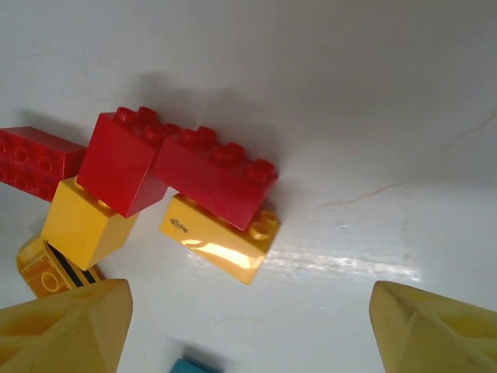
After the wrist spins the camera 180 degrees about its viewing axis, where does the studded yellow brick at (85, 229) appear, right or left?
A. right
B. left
A.
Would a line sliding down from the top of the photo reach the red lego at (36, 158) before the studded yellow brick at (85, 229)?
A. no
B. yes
B.
